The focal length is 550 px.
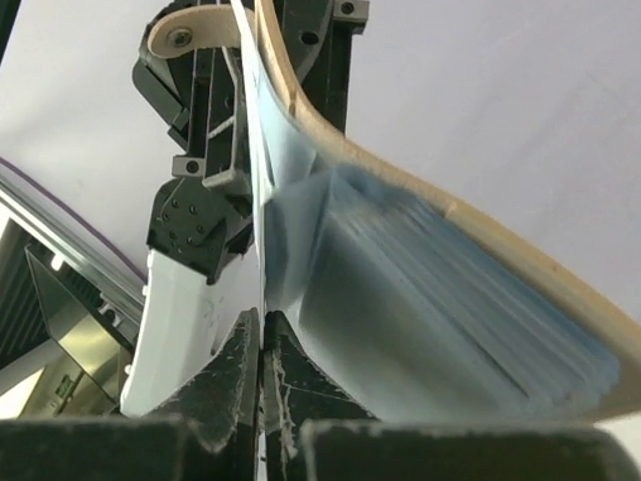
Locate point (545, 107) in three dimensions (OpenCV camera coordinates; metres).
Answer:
(0.241, -0.143, 0.620)

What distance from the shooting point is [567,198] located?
64.1cm

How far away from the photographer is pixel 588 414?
13.6cm

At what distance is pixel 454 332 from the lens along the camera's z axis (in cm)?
14.1

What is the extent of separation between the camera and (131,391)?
0.446 metres

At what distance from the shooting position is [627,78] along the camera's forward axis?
1.953ft

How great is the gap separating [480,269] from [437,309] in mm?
16

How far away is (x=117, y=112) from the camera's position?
742 millimetres

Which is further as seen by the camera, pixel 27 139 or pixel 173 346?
pixel 27 139

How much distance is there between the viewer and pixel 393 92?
65.2 cm

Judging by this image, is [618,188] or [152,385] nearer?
[152,385]

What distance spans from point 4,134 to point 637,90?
83.7 cm

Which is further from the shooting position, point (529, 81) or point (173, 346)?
point (529, 81)

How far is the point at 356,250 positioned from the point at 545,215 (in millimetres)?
563

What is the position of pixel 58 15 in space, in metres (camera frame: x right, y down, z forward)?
(-0.358, -0.307, 0.720)

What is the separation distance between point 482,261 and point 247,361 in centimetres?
6.1

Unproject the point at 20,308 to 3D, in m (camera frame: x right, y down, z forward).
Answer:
(-2.332, 0.529, 4.010)

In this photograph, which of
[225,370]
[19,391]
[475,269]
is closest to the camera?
[225,370]

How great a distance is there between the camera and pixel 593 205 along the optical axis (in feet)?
2.088

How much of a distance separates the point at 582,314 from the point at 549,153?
0.554 meters

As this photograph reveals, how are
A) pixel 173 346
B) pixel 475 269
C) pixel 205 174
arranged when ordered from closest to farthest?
pixel 475 269
pixel 205 174
pixel 173 346

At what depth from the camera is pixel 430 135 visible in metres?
0.656

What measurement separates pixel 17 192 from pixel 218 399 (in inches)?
34.24
